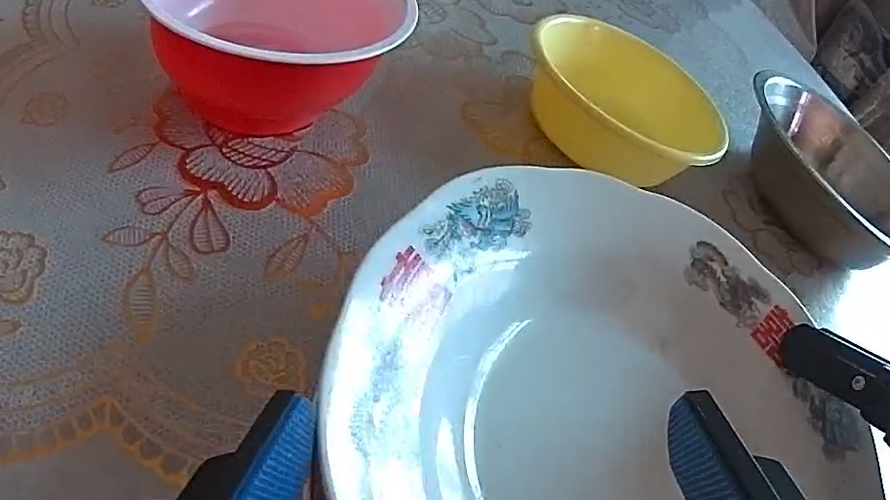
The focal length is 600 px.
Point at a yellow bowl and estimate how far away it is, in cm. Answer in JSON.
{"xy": [630, 81], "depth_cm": 33.8}
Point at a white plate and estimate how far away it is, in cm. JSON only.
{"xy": [516, 345], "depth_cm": 19.4}
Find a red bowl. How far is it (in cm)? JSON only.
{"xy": [272, 23], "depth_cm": 25.0}
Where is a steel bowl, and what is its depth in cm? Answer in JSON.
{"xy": [802, 173], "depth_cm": 30.6}
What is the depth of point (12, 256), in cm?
14.5
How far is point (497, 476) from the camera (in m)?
0.17
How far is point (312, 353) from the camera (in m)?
0.17
